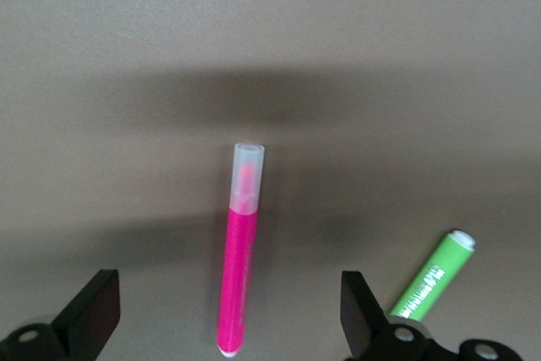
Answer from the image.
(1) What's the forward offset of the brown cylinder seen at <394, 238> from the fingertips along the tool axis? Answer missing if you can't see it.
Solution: missing
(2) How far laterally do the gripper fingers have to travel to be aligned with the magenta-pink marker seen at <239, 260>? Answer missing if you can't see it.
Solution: Right by 0.2 cm.
